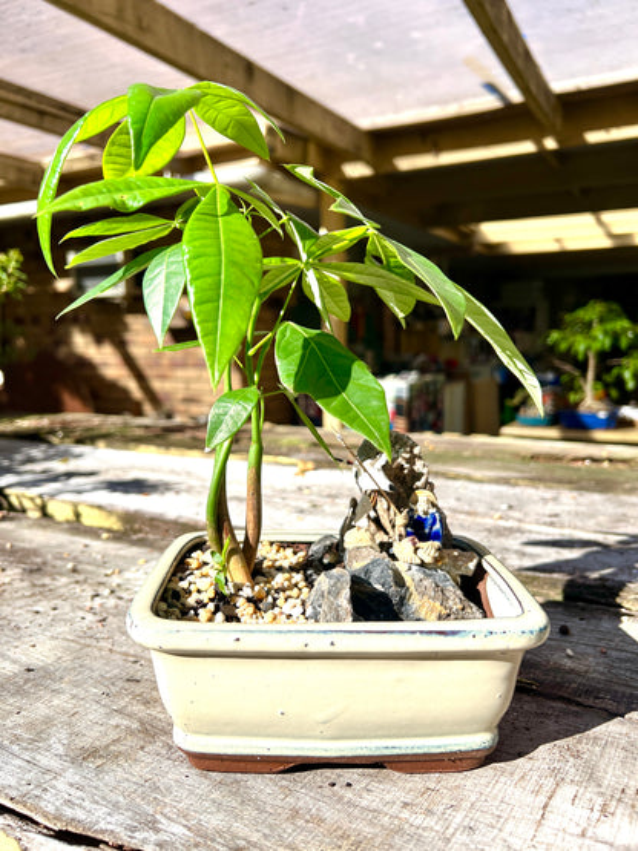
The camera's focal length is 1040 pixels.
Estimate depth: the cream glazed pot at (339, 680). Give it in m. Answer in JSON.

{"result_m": 0.495}

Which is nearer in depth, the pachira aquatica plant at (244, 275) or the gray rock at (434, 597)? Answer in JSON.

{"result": "pachira aquatica plant"}

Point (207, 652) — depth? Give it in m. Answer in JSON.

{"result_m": 0.485}

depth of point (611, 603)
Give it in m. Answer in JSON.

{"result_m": 0.738}

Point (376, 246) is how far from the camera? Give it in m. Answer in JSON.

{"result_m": 0.550}

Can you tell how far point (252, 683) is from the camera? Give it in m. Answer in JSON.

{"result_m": 0.498}

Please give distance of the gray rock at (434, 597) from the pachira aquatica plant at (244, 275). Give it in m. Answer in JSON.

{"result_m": 0.198}

